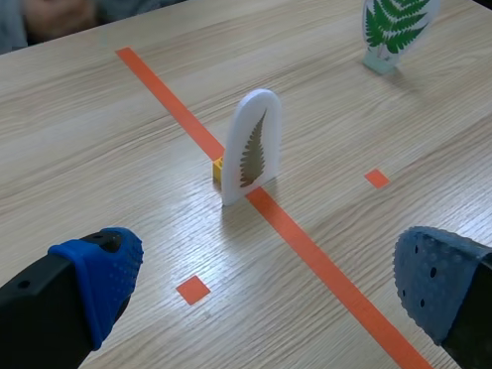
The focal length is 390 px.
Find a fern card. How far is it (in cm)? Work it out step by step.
Pixel: (400, 10)
Endpoints: (363, 28), (426, 28)
Size in pixels = 426 - 363 = 63 px
Actual size ~ 7.3 cm
Distance = focal length * actual size / size in pixels = 390 * 7.3 / 63 = 45.2 cm
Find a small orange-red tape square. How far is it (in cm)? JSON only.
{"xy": [192, 290], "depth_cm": 31.1}
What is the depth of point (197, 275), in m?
0.318
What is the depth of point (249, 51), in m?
0.486
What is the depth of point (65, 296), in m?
0.086
